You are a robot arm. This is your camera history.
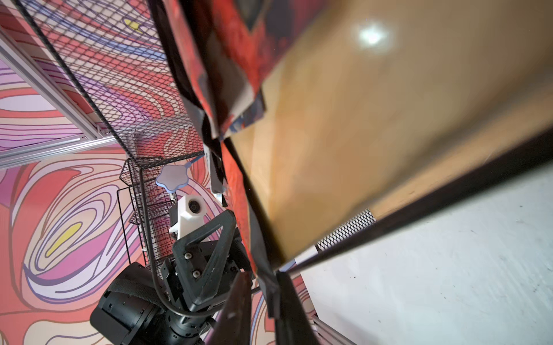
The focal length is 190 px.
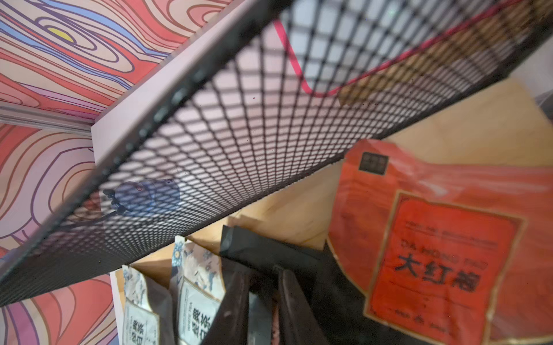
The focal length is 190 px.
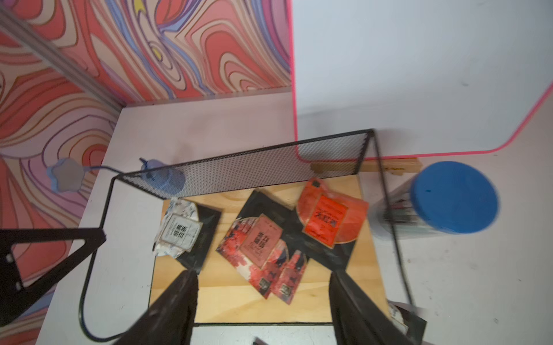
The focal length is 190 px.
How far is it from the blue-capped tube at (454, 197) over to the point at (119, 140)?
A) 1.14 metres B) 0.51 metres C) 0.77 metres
C) 0.77 metres
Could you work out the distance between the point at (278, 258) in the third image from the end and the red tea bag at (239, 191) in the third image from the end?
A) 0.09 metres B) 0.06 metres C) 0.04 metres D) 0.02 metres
C) 0.04 metres
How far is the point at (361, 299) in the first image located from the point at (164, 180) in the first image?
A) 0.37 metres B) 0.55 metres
A) 0.37 metres
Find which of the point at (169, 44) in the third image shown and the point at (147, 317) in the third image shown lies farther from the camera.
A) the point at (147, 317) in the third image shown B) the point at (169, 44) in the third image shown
B) the point at (169, 44) in the third image shown
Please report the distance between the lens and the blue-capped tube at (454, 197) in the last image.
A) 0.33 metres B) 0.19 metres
B) 0.19 metres
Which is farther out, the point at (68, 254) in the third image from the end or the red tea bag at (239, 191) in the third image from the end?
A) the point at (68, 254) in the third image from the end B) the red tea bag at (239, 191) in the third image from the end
A) the point at (68, 254) in the third image from the end
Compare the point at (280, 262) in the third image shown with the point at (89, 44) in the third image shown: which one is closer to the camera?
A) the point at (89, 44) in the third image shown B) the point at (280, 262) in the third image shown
B) the point at (280, 262) in the third image shown
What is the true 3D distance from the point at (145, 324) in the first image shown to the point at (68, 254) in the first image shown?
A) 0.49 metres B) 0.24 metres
A) 0.49 metres
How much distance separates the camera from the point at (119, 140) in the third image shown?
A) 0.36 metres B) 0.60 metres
B) 0.60 metres
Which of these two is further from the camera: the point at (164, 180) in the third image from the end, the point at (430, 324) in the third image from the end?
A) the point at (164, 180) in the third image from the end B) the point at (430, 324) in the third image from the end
A) the point at (164, 180) in the third image from the end
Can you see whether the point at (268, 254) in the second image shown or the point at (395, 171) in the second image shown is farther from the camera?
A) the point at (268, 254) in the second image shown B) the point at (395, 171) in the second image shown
A) the point at (268, 254) in the second image shown
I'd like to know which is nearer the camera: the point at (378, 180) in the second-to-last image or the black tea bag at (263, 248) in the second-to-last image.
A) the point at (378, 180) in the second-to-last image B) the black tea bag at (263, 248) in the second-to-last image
A) the point at (378, 180) in the second-to-last image
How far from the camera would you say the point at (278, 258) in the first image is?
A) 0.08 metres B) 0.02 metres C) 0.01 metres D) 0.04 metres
A) 0.08 metres
